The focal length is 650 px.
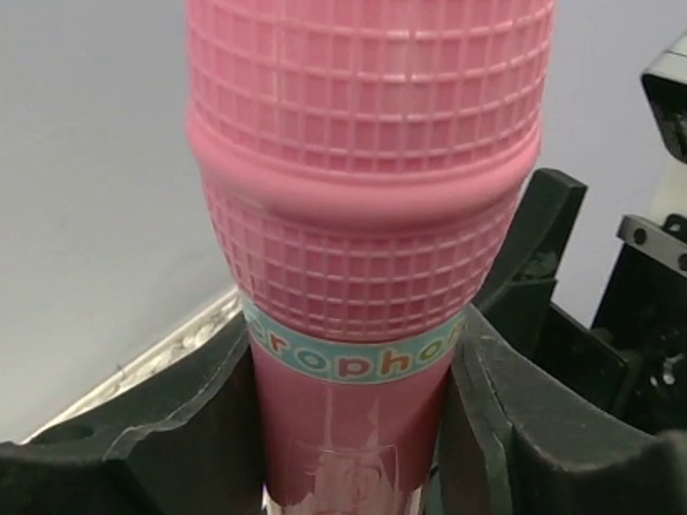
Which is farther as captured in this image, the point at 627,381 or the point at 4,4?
the point at 4,4

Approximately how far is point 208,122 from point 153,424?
3.7cm

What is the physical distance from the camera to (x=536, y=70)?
6.7cm

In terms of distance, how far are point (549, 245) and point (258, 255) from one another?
0.172 m

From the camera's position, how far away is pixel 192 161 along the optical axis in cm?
54.5

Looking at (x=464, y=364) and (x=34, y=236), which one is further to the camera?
(x=34, y=236)

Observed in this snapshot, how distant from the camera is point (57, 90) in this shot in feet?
1.356

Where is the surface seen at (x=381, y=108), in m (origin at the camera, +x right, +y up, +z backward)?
(0.004, 0.014, -0.063)

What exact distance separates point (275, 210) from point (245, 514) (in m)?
0.061

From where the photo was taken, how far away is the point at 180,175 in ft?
1.774

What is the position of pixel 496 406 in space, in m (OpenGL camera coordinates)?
(0.020, -0.019, -0.084)

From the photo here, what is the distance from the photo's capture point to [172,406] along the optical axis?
0.087m

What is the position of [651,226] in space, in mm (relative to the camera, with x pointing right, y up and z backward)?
(104, 10, -213)

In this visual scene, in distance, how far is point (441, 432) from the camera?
12.3cm

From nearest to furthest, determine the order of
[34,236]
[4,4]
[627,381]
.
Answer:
[627,381], [4,4], [34,236]

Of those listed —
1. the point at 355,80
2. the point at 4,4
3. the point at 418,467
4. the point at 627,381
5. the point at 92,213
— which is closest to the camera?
the point at 355,80

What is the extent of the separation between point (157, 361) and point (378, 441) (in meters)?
0.527

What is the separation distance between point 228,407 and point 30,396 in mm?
481

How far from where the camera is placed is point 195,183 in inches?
22.06

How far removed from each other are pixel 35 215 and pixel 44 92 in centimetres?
8.5

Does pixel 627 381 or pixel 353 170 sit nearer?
pixel 353 170

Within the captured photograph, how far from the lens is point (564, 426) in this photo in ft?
0.245

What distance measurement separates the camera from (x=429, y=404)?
0.101 metres
